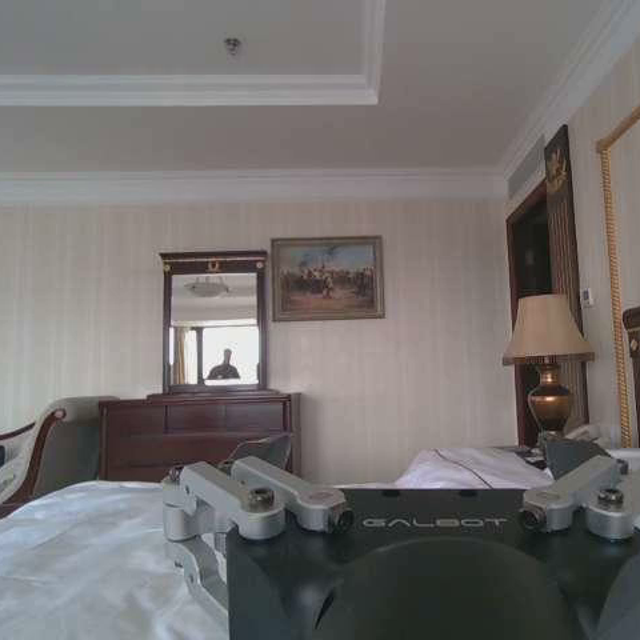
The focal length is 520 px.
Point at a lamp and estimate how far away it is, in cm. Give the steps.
Location: (547, 334)
Edges: (531, 411), (564, 295)
Span in pixels = sqrt((564 - 531)^2 + (411 - 295)^2) = 121 px
Physical span ≈ 58.4 cm
Depth = focal length * physical span / span in pixels = 520 * 58.4 / 121 = 251.0 cm
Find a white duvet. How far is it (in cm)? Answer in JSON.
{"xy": [75, 566], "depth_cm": 97.3}
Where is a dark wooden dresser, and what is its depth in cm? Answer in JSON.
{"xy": [152, 434], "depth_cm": 314.0}
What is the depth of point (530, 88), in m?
2.865
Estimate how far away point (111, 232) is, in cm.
374.0
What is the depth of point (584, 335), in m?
2.630
